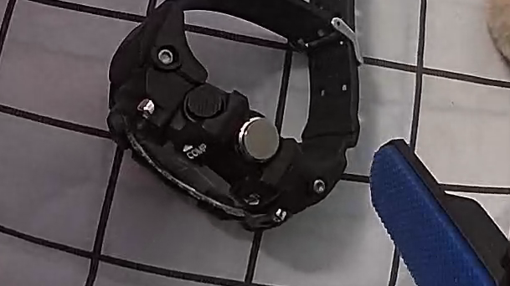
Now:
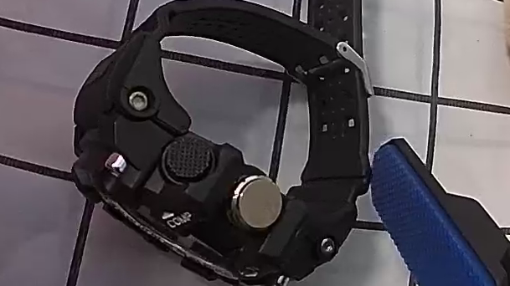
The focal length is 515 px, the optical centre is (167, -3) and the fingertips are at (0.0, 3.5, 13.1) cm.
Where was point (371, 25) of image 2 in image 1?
[363, 4]
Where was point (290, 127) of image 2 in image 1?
[292, 90]
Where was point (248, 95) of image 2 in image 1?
[256, 62]
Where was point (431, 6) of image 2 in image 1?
out of view
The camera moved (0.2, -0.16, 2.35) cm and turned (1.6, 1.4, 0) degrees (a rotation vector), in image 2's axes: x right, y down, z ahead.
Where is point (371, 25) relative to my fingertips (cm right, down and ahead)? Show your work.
In image 1: (363, 4)
Lens distortion: significant, but it mostly cancels in the depth
Without the rotation = (363, 4) rotated by (-1.6, -1.4, 0) degrees = (349, 18)
Shift in x = 349 − 371 = -22 px
Pixels from centre = 349 − 167 = 182 px
Depth = (focal length × move right − pixels from centre × move ahead) / shift = (515 × 0.2 − 182 × 2.35) / (-22) = (103 − 427.7) / (-22) = -324.7 / (-22) = 14.8 cm
Right of the camera ≈ 6.2 cm
Down from the camera ≈ 0.9 cm
From the fingertips = (right, down, depth) − fingertips = (6.2, 0.9, 14.8) − (0.0, 3.5, 13.1) = (6.2, -2.6, 1.7) cm
Between the fingers? no
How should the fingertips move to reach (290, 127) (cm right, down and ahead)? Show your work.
In image 1: (292, 90)
Lens distortion: small
Without the rotation = (292, 90) rotated by (-1.6, -1.4, 0) degrees = (279, 104)
Shift in y = 104 − 127 = -23 px
Pixels from centre = 104 − (-3) = 107 px
Depth = (focal length × move down − pixels from centre × move ahead) / shift = (515 × (-0.16) − 107 × 2.35) / (-23) = (-82.4 − 251.45) / (-23) = -333.85 / (-23) = 14.5 cm
Right of the camera ≈ 3.6 cm
Down from the camera ≈ 3.8 cm
From the fingertips = (right, down, depth) − fingertips = (3.6, 3.8, 14.5) − (0.0, 3.5, 13.1) = (3.6, 0.3, 1.4) cm
Between the fingers? maybe
